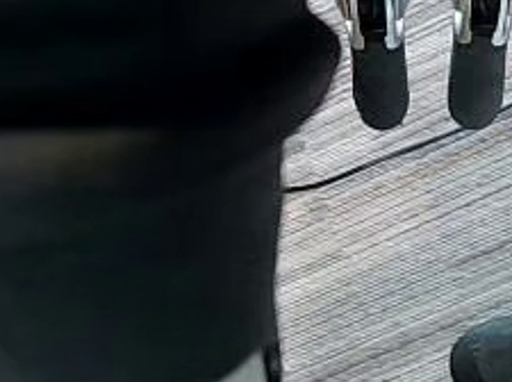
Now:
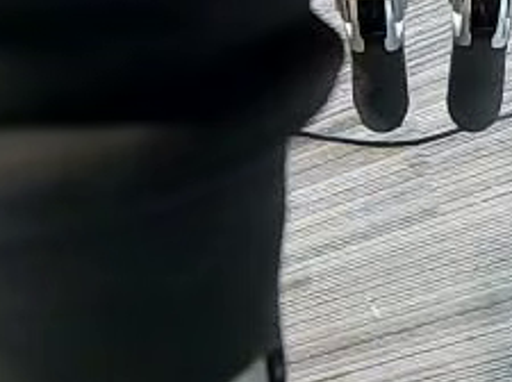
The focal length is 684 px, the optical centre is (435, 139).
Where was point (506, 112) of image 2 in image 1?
[403, 149]
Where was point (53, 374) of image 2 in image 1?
on the gripper
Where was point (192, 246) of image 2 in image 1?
on the gripper
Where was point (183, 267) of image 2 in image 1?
on the gripper
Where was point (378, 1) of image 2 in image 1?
on the gripper
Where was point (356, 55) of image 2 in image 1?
on the gripper
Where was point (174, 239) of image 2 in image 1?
on the gripper
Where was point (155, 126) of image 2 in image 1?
on the gripper
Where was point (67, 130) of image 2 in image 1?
on the gripper
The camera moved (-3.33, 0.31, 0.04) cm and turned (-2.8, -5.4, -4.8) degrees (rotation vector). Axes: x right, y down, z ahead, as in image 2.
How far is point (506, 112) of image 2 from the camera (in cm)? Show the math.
In image 1: (403, 149)
Lens distortion: small
Corrected for the turn = (403, 149) rotated by (2.8, 5.4, 4.8) degrees = (468, 116)
Shift in x = 468 − 506 = -38 px
Pixels from centre = 468 − 435 = 33 px
Depth = (focal length × move right − pixels from centre × move ahead) ÷ shift = (684 × (-3.33) − 33 × 0.04) ÷ (-38) = (-2277.72 − 1.32) ÷ (-38) = -2279.04 ÷ (-38) = 60.0 cm
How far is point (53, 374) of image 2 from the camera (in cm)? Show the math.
In image 1: it moves with the camera, so can't triangulate
Estimated depth ≈ 5.1 cm
